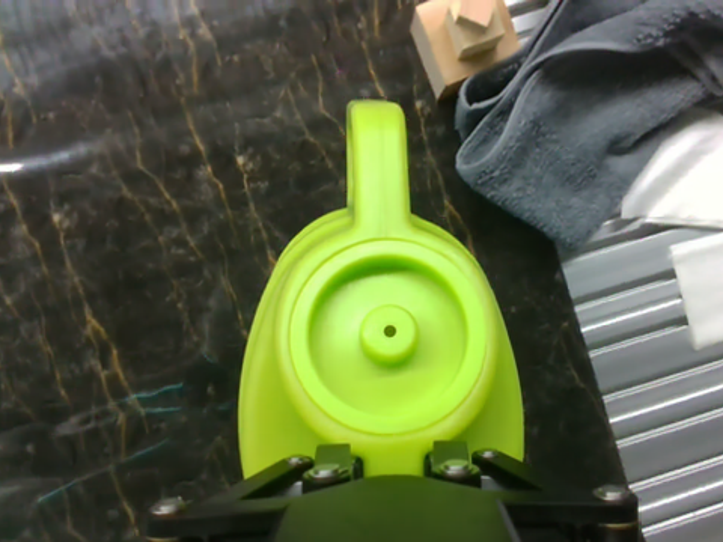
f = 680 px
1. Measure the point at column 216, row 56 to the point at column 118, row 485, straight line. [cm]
34.6 cm
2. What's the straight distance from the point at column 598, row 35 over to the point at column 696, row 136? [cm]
14.5 cm or so.
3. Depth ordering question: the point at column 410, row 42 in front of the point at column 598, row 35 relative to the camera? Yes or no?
no
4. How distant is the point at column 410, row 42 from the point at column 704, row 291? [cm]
~31.2 cm
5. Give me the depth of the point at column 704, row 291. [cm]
The point at column 704, row 291 sits about 54.5 cm away.
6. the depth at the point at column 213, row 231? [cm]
Estimated at 54.2 cm.
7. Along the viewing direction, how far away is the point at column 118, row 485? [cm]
It's about 55.7 cm away.
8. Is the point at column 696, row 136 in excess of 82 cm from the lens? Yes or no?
no
